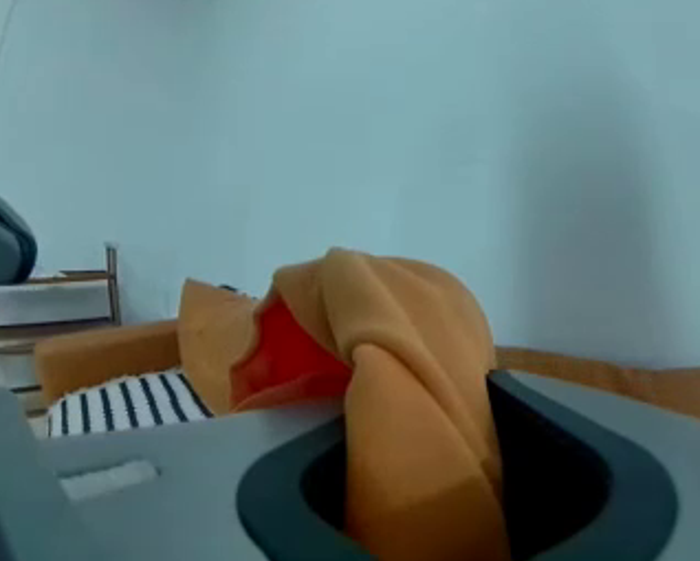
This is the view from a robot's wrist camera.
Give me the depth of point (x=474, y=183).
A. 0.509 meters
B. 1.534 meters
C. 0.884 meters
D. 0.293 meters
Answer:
A
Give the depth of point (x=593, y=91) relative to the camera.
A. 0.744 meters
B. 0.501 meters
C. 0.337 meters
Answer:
C
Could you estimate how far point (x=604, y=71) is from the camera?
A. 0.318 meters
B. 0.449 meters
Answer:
A
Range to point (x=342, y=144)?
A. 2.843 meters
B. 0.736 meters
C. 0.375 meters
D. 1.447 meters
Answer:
B
